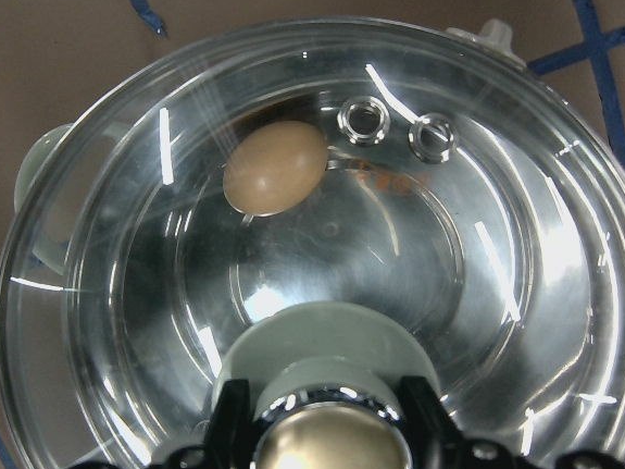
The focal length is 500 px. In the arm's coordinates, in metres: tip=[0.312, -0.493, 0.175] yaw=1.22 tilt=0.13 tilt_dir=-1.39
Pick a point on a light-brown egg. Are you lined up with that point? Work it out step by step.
Light-brown egg: pixel (275, 169)
Going straight down, the gripper lands at: (324, 408)
Gap right in the image ≈ -0.027 m
Gap up in the image ≈ 0.071 m
Image right, in the arm's axes = (cos(yaw), sin(yaw)) = (cos(1.22), sin(1.22)) = (0.344, 0.939)
Image up, in the arm's axes = (-sin(yaw), cos(yaw)) = (-0.939, 0.344)
Move = gap right × image right + gap up × image up = -0.027 × (0.344, 0.939) + 0.071 × (-0.939, 0.344) = (-0.076, -0.001) m
Target = tip + move = (0.312, -0.493) + (-0.076, -0.001) = (0.236, -0.494) m
Length of the move = √((-0.076)² + (-0.001)²) = 0.076 m
Lined up (within 0.02 m)? 0.076 ≥ 0.02, so no
